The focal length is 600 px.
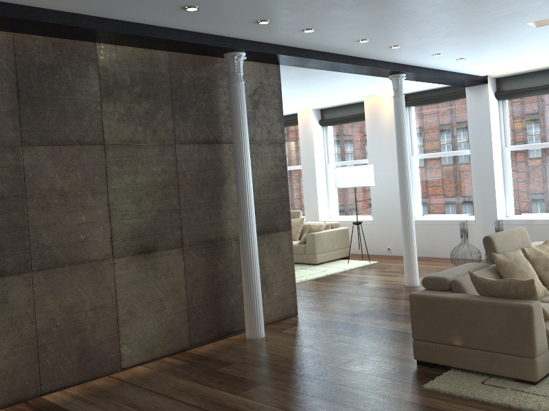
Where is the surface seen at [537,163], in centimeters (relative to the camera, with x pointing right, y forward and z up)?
(420, 949, 67)

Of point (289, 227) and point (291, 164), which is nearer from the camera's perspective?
point (289, 227)

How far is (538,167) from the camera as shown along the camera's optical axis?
373 inches

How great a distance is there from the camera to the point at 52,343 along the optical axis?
4911 millimetres

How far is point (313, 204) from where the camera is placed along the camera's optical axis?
41.0 feet

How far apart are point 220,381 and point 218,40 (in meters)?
3.08

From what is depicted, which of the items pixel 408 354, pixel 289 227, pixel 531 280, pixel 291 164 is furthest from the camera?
pixel 291 164

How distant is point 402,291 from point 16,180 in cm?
506

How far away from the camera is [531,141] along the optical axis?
955 centimetres

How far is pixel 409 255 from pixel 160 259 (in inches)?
151

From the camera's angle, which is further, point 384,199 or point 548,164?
point 384,199

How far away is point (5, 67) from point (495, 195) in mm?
7643

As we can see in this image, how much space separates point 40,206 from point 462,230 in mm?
6563

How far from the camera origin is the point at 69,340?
5006mm

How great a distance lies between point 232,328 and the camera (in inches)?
246

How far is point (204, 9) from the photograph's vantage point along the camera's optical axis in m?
4.77

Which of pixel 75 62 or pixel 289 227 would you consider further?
pixel 289 227

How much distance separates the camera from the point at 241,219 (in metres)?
6.05

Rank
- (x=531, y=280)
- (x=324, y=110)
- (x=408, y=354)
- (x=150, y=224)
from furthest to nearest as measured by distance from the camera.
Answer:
(x=324, y=110), (x=150, y=224), (x=408, y=354), (x=531, y=280)

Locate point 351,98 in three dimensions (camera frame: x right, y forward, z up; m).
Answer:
(1.44, 11.10, 2.00)

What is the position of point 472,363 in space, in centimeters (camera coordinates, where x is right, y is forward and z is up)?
(148, 451, -118)

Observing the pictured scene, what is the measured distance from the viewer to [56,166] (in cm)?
495

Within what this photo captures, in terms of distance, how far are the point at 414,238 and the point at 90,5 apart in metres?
5.32
